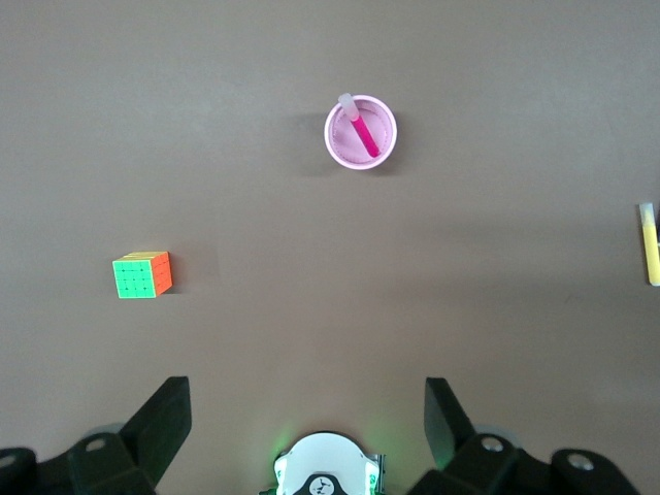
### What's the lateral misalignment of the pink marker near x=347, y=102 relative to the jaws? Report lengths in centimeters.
Right by 2.7cm.

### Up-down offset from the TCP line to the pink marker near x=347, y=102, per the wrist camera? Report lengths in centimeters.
Up by 21.2cm.

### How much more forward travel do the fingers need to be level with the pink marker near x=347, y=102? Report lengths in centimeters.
33.2cm.

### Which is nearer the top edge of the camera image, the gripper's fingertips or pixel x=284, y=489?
The gripper's fingertips.

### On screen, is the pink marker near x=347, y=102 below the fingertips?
No.

